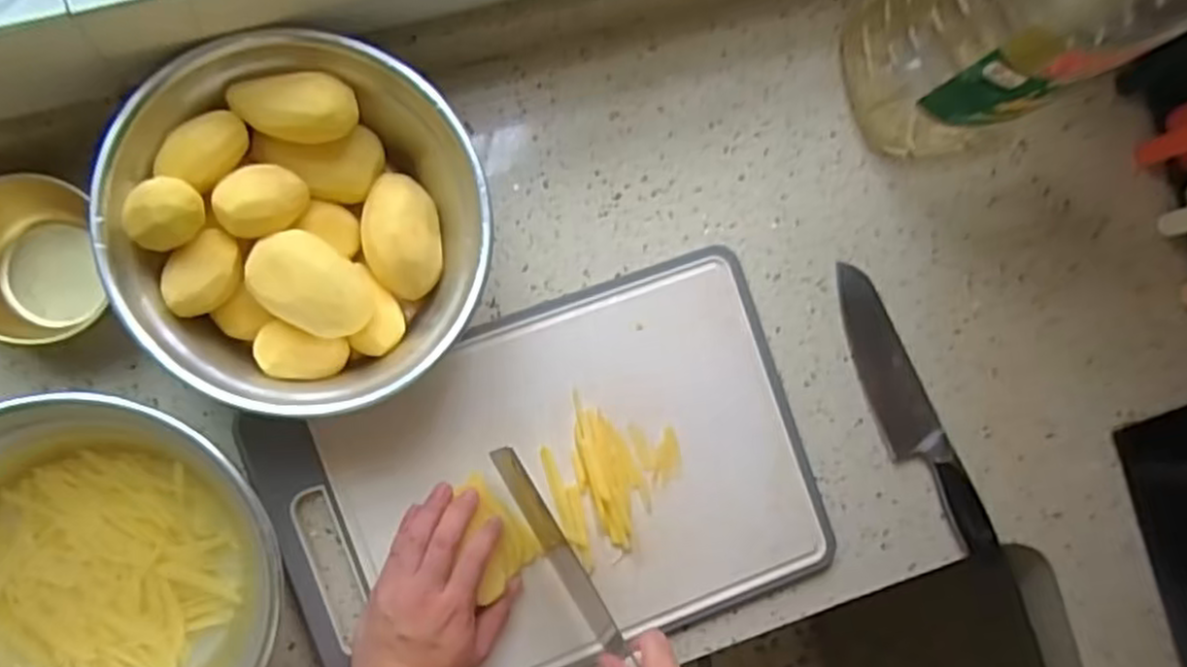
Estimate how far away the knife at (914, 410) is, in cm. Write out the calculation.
Opposite edges: (835, 268), (977, 557)
Actual span parallel to the image plane: about 27.9 cm
Span in the image = sqrt((977 - 835)^2 + (557 - 268)^2) = 322 px
Focal length: about 770 px
Distance from the camera = focal length * actual span / span in the image = 770 * 27.9 / 322 = 66.7 cm
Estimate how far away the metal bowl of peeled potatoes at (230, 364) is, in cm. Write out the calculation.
Opposite edges: (90, 223), (493, 223)
Actual span parallel to the image plane: about 28.9 cm
Span in the image = 493 - 90 = 403 px
Distance from the camera = focal length * actual span / span in the image = 770 * 28.9 / 403 = 55.2 cm
